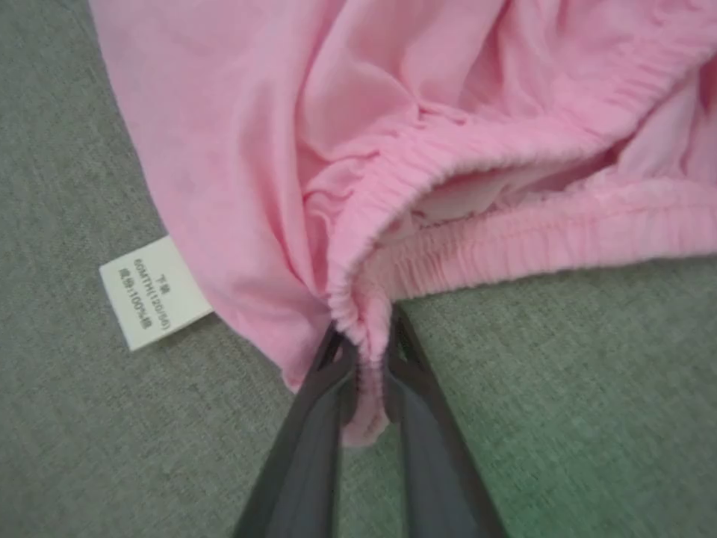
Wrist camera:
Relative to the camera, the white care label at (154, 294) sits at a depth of 10.6 centimeters.
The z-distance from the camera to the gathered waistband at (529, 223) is 8.9 centimeters.
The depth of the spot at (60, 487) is 11.1 centimeters.
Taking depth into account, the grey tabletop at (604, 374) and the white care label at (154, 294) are 12.3 centimeters apart.
